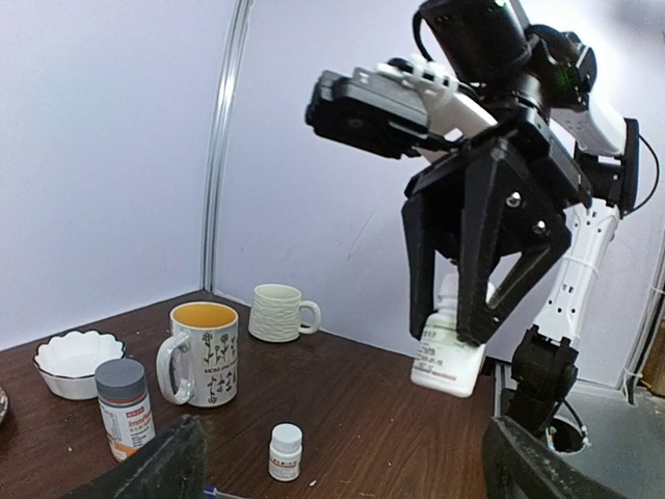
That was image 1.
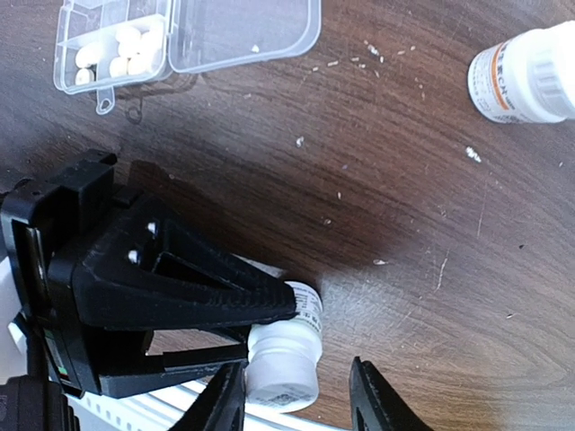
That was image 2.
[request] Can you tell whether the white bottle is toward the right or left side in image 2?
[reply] right
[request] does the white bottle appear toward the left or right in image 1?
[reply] right
